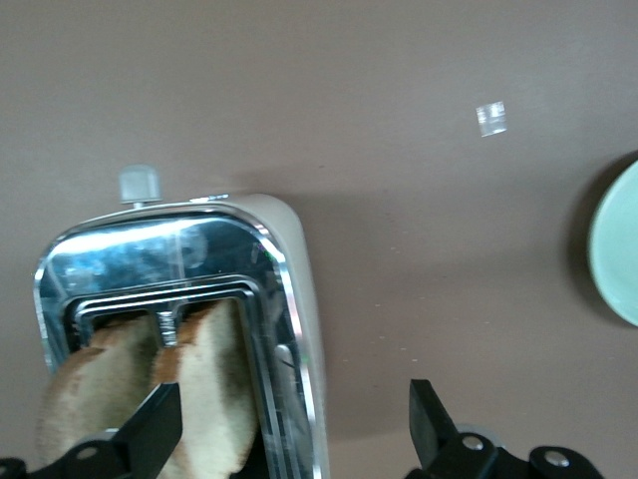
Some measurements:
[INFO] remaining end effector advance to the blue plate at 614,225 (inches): 9.3
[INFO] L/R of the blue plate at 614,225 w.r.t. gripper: right
